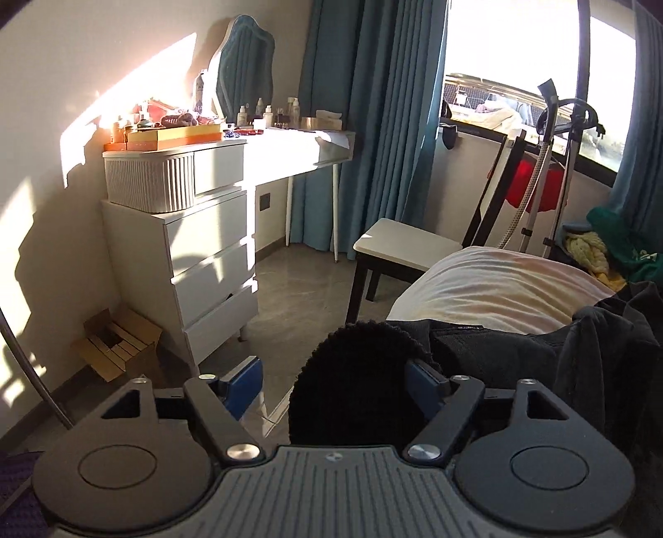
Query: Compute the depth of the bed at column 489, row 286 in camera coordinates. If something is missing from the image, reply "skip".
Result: 45.9 centimetres
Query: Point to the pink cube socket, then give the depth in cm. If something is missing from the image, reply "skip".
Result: skip
